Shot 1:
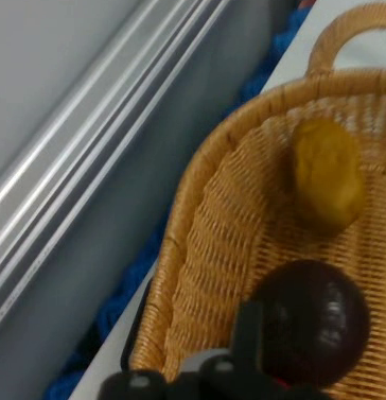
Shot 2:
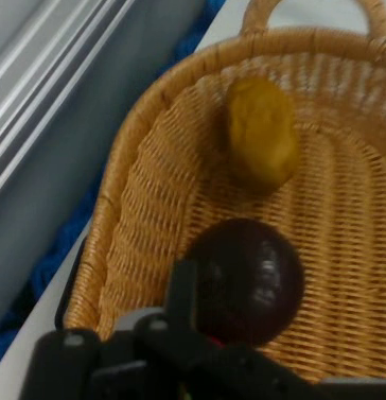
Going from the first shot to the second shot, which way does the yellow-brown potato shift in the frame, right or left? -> Left.
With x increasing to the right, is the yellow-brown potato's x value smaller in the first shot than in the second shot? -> No.
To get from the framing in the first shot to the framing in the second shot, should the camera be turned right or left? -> Right.
